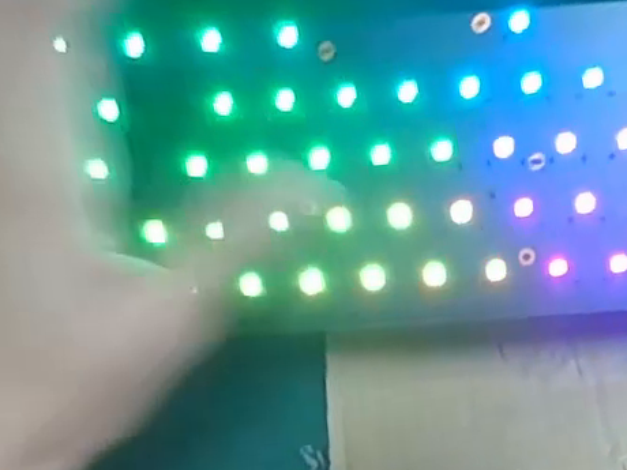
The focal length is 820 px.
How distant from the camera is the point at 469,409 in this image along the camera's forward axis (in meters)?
0.29

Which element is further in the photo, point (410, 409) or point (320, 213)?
point (410, 409)

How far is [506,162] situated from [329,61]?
63mm

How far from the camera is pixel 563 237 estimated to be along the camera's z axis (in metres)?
0.24

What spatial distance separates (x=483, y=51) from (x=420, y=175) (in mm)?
43

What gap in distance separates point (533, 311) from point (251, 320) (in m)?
0.09

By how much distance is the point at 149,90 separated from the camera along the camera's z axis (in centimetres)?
27.6

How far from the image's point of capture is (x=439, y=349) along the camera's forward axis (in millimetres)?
300

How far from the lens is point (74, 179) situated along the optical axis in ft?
0.65

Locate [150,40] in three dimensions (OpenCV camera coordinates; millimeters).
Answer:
(-47, -60, 279)

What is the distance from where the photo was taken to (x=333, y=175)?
262 mm

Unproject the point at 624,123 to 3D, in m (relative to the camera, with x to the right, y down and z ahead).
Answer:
(0.095, -0.035, 0.240)

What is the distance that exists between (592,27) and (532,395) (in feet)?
0.43

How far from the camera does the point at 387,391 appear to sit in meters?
0.30

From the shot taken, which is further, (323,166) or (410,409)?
(410,409)

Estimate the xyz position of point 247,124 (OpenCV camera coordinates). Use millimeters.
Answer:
(-18, -34, 270)

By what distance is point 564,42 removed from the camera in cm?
24.7

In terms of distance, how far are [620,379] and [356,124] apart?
0.13 m

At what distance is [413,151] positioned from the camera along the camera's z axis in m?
0.26

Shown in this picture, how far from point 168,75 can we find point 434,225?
0.09m
